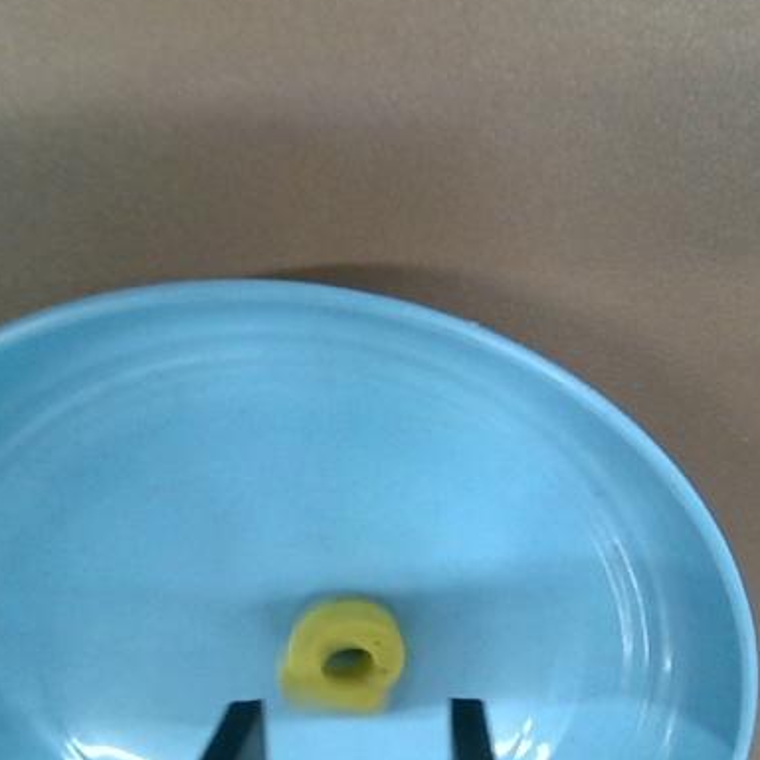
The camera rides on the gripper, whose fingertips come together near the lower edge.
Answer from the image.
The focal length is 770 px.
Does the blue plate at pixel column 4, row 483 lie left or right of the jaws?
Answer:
left
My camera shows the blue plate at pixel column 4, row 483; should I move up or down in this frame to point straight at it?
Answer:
up
